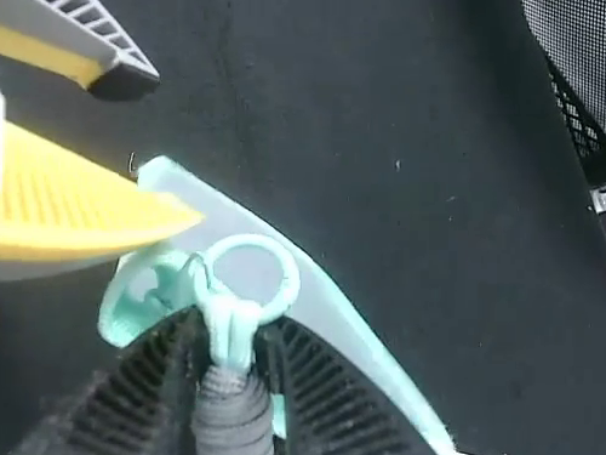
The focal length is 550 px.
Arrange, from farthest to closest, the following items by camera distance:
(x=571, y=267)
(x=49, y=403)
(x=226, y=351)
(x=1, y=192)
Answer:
1. (x=571, y=267)
2. (x=49, y=403)
3. (x=226, y=351)
4. (x=1, y=192)

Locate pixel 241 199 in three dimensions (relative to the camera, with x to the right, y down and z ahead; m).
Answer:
(-0.041, -0.019, 0.363)

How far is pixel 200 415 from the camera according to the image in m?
0.124

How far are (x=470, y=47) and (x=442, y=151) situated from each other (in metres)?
0.109

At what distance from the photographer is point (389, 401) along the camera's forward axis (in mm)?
99

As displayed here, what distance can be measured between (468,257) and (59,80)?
0.316 meters

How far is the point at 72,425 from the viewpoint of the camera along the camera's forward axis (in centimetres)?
8.7

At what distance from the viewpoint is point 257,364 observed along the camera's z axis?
128 mm

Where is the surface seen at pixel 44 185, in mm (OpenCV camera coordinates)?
(-47, -8, 98)

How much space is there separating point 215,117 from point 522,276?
27.5 cm

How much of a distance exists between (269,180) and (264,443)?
0.259 meters

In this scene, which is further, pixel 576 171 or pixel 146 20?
pixel 576 171

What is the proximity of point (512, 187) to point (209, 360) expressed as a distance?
40.3cm

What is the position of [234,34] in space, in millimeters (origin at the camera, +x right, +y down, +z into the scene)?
(-49, -136, 392)

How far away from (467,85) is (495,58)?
47 millimetres

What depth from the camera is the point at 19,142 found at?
96 mm

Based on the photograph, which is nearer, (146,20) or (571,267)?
(146,20)

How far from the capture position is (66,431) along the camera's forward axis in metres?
0.085

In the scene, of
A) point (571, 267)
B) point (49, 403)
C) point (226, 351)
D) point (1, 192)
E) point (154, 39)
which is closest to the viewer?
point (1, 192)

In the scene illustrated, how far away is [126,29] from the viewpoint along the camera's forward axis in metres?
0.356

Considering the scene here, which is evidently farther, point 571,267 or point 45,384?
point 571,267

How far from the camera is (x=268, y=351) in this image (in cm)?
11.9

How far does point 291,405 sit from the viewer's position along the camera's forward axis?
0.098m
